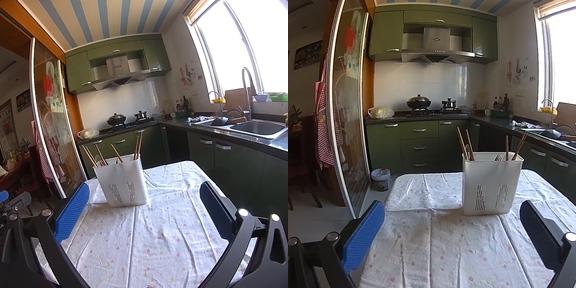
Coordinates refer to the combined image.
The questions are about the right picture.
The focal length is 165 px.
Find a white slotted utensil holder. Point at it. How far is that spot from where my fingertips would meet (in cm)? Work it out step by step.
Where the fingertips would meet: pixel (451, 199), depth ≈ 13.1 cm
White slotted utensil holder: pixel (490, 183), depth ≈ 38.3 cm
Ahead = object depth - fingertip depth = 38.3 - 13.1 = 25.2 cm
Right of the fingertips ≈ 9.3 cm
Down from the fingertips ≈ 2.9 cm
Distance = sqrt(ahead^2 + right^2 + down^2) = sqrt(25.2^2 + 9.3^2 + 2.9^2) = 27.0 cm
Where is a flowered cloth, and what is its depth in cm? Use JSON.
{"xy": [453, 262], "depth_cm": 27.7}
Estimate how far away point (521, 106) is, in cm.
184.9
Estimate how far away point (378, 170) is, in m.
1.88
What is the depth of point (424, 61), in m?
2.13
